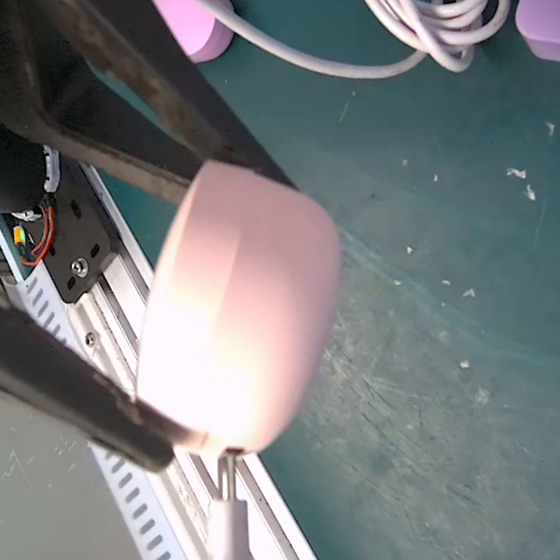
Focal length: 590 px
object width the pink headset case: 3 cm
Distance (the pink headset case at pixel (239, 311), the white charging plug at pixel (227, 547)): 4 cm
